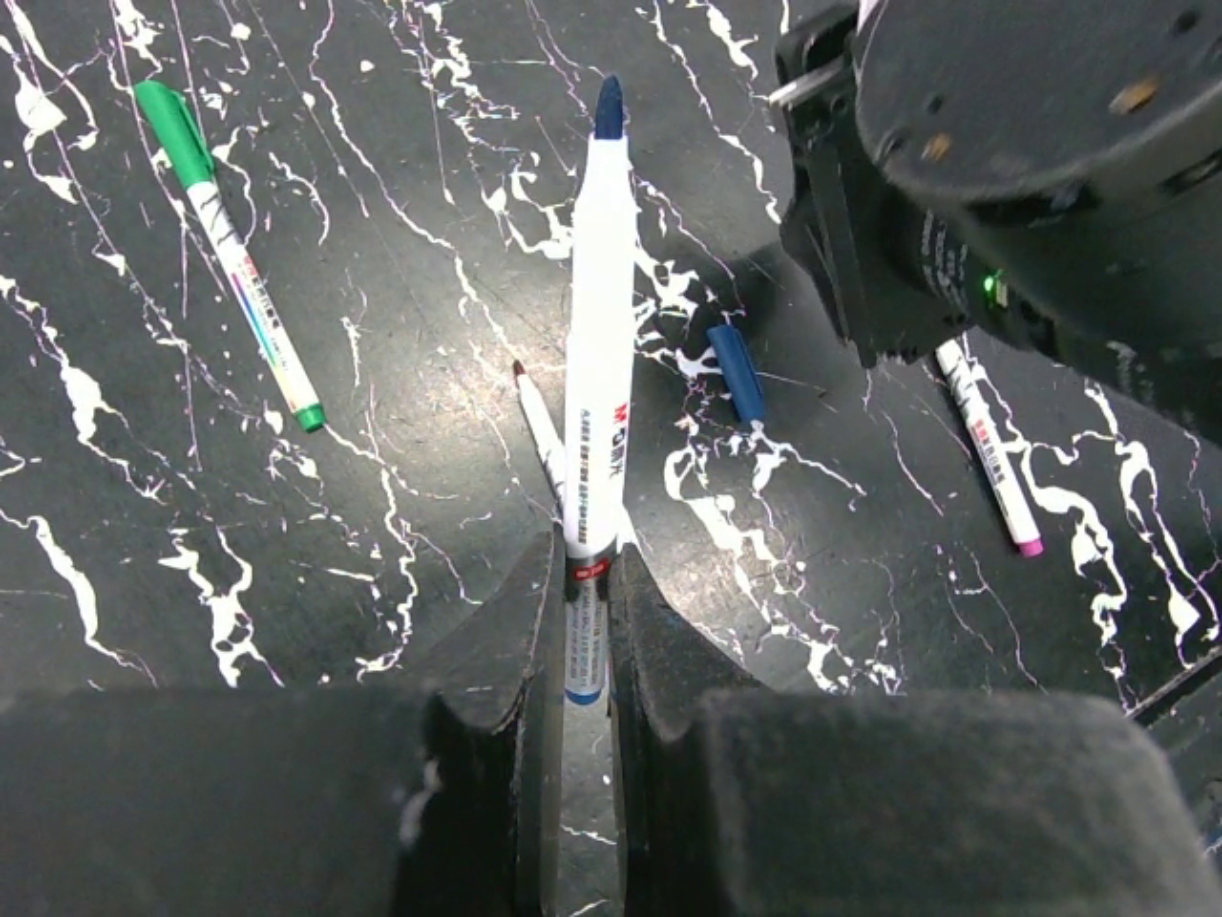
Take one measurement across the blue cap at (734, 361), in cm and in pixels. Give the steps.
Actual span ≈ 4.2 cm
Edge pixels: (721, 325), (756, 420)
Span in the image = √((756 − 721)² + (420 − 325)²) = 101 px
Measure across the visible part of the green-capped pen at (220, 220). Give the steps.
Actual span ≈ 14.1 cm
Edge pixels: (152, 81), (322, 425)
Span in the image = √((322 − 152)² + (425 − 81)²) = 384 px
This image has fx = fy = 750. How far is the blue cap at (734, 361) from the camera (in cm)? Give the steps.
Distance from the camera = focal length × actual span / span in the image = 750 × 4.2 / 101 = 31.2 cm
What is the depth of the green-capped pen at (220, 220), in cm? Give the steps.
Distance from the camera = focal length × actual span / span in the image = 750 × 14.1 / 384 = 27.5 cm
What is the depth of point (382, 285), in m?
0.295
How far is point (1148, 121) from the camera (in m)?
0.073
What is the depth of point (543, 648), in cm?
9.9
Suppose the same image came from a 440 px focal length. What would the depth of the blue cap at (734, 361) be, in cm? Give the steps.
Distance from the camera = focal length × actual span / span in the image = 440 × 4.2 / 101 = 18.3 cm
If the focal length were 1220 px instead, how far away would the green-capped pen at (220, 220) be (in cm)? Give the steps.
Distance from the camera = focal length × actual span / span in the image = 1220 × 14.1 / 384 = 44.8 cm
